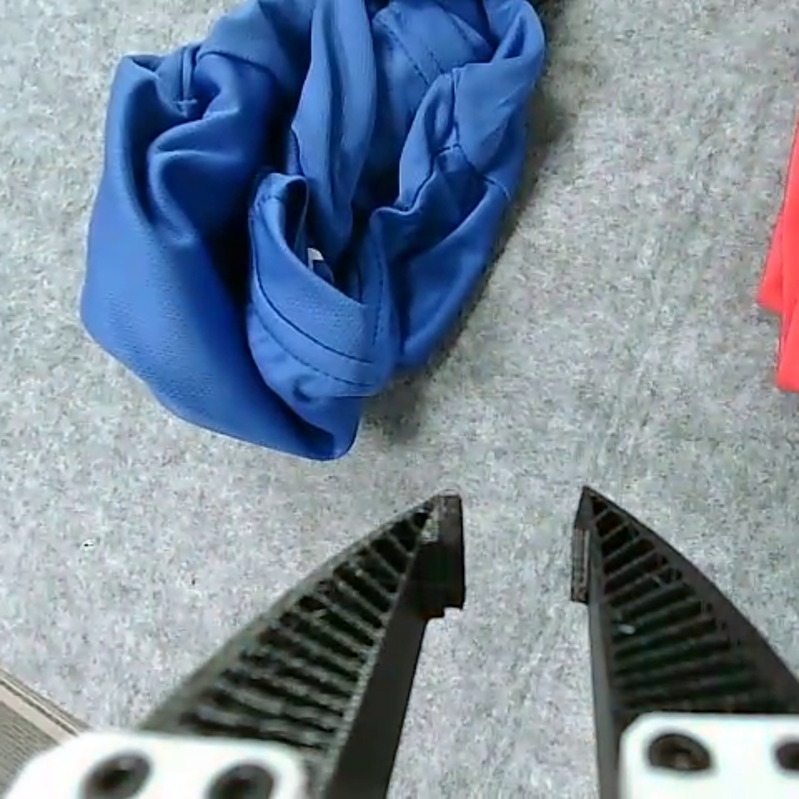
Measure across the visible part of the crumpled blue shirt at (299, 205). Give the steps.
Actual span ≈ 12.4 cm
Edge pixels: (103, 167), (497, 245)
Span in pixels = √((497 − 103)² + (245 − 167)²) = 402 px
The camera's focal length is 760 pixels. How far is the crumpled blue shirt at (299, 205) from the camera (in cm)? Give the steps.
Depth = focal length × actual span ÷ span in pixels = 760 × 12.4 ÷ 402 = 23.4 cm
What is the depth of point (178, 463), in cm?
31.5
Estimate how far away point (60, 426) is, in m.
0.339
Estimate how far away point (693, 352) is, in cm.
24.7
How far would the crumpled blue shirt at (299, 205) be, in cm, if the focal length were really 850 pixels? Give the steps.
Depth = focal length × actual span ÷ span in pixels = 850 × 12.4 ÷ 402 = 26.2 cm
